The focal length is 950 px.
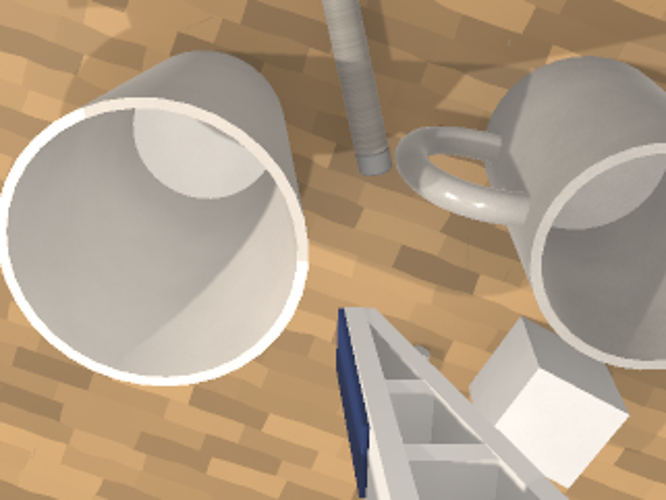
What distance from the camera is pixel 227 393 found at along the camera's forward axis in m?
0.404

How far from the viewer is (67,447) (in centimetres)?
41.7

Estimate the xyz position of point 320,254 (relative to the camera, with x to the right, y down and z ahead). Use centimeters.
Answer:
(-0.6, 0.1, 37.6)

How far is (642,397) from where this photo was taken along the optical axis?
0.400 meters

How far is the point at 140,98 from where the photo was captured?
0.237 m

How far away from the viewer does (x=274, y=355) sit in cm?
39.6

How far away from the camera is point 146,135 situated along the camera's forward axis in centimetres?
35.2

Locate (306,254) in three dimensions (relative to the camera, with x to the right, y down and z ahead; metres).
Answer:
(-0.008, 0.001, 0.255)

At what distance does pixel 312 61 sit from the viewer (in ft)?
1.125

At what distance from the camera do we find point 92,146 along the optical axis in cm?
30.8
